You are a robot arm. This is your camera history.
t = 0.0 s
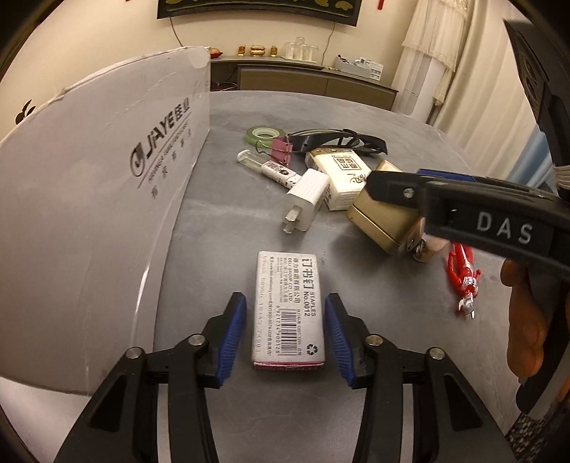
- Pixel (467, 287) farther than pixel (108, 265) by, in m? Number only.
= 0.078
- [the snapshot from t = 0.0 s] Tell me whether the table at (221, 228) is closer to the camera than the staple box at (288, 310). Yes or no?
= No
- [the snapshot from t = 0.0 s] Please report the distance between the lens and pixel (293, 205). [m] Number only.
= 0.156
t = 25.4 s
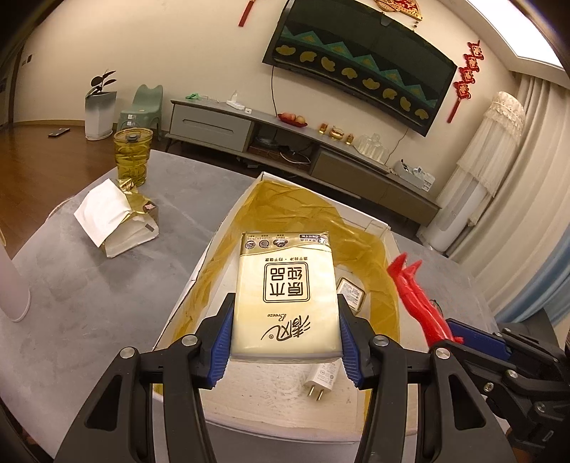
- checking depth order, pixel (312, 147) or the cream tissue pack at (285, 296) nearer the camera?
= cream tissue pack at (285, 296)
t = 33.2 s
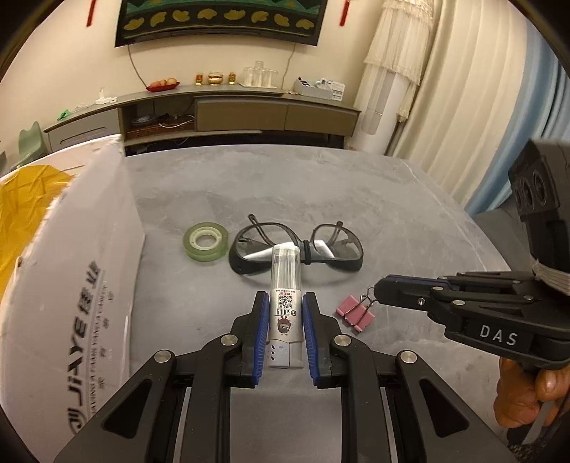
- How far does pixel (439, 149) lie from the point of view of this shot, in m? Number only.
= 1.275
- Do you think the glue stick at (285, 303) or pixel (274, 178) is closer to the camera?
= glue stick at (285, 303)
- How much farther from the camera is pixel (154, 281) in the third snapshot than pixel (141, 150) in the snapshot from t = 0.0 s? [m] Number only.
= 0.096
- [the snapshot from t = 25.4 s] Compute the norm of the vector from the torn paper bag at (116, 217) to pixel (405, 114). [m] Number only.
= 1.870
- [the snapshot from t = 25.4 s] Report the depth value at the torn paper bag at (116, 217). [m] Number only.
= 0.230
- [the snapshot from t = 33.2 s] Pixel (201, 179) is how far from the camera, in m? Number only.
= 0.304
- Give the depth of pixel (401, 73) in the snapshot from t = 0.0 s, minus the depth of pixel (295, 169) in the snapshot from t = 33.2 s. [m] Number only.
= 0.790
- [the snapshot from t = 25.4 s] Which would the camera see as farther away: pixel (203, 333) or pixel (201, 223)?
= pixel (201, 223)
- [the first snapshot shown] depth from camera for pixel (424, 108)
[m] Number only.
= 1.269
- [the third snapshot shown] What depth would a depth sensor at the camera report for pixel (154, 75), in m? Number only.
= 0.972
